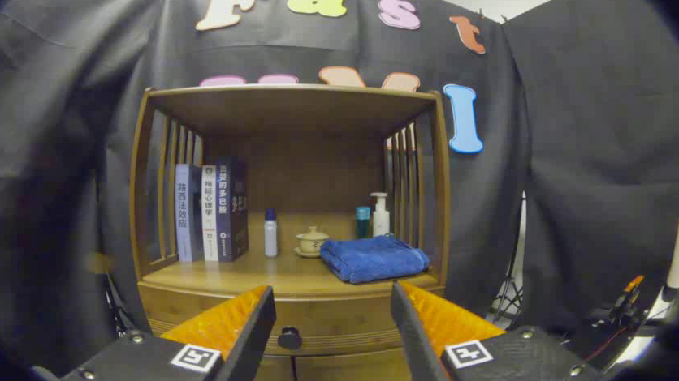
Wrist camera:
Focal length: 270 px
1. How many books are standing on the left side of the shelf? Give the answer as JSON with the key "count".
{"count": 3}
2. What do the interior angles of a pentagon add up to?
The interior angles of a pentagon add up to 540 degrees.
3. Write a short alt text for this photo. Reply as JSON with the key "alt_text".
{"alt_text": "Gripper fingers in front of a wooden cabinet holding everyday items, with colorful letters on the dark backdrop"}
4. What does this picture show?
A wooden cabinet with books, bottles, a lidded cup and a folded cloth on its open shelf stands in front of dark curtains, with two gripper fingers in the foreground.
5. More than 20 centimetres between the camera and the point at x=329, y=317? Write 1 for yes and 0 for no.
1
